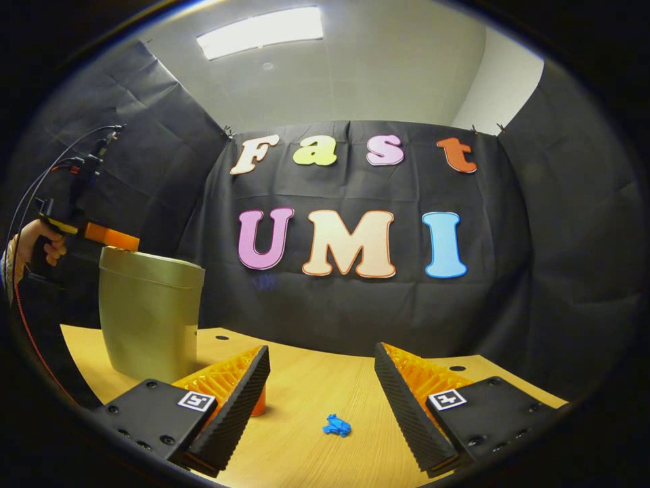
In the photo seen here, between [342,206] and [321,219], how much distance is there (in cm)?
11.2

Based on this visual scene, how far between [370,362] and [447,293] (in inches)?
14.86

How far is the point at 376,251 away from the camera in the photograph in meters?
0.767

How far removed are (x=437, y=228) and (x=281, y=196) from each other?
0.695 m

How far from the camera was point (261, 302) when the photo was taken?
32.43 inches

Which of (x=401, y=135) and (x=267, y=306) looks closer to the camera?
(x=267, y=306)

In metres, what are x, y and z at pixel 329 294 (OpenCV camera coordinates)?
(0.016, 0.209, 0.763)

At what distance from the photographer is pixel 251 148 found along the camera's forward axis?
1174mm

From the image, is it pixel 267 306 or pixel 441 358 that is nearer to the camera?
pixel 441 358

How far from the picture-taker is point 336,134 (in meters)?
1.104

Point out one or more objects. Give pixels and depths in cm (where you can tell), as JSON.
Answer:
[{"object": "can", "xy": [258, 405]}, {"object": "wooden table", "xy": [310, 386], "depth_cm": 40.4}, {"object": "bin", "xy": [151, 319], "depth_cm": 23.6}, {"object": "paper", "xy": [336, 425]}]

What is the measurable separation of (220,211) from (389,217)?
2.723 ft

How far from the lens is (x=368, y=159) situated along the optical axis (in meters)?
0.992

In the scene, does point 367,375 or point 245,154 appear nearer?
point 367,375

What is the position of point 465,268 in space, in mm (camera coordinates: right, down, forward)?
(508, 96, 648)

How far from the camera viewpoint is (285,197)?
0.957 meters

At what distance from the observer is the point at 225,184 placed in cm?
108.8

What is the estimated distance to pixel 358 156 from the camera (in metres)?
1.010
